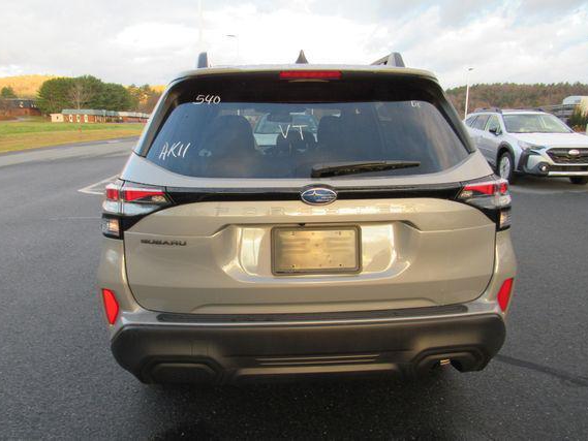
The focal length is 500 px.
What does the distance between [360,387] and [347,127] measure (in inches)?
59.5

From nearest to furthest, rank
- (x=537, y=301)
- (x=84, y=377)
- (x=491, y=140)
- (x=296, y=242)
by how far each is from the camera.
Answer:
(x=296, y=242) < (x=84, y=377) < (x=537, y=301) < (x=491, y=140)

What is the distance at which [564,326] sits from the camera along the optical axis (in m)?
3.74

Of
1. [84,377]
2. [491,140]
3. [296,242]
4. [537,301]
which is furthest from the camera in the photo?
[491,140]

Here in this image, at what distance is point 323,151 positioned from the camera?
2.23 m

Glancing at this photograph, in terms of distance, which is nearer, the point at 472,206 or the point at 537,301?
the point at 472,206

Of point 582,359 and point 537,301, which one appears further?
point 537,301

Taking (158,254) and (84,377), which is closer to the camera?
(158,254)

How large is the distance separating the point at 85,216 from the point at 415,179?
6.95m

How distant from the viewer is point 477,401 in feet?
8.99

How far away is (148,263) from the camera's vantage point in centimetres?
217

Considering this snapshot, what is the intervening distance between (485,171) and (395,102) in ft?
1.75

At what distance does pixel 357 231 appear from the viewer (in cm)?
217

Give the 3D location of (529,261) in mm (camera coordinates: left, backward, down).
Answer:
(-2576, -5545, 452)

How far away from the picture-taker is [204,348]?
2.12m

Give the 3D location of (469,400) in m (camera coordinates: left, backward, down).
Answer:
(-0.95, -2.75, 0.98)

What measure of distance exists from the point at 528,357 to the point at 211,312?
7.21 feet

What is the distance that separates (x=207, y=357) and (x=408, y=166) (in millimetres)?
1205

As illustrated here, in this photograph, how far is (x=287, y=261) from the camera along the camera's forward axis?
2152 millimetres

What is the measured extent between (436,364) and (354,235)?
0.71 meters

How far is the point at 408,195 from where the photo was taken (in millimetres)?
2154

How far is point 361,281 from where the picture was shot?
85.3 inches

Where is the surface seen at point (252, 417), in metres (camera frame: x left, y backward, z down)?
(0.21, -2.61, 1.02)
